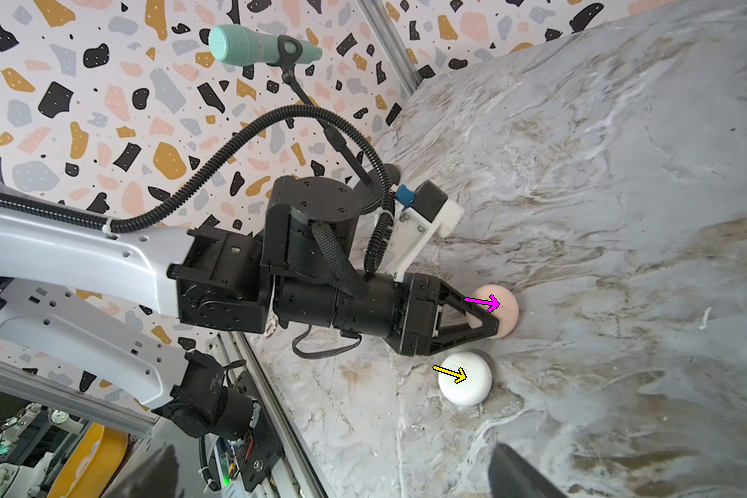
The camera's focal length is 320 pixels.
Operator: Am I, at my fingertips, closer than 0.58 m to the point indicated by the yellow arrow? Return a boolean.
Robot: true
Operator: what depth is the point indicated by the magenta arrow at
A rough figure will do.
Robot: 0.31 m
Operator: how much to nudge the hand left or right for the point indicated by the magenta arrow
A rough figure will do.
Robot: 0.16 m right
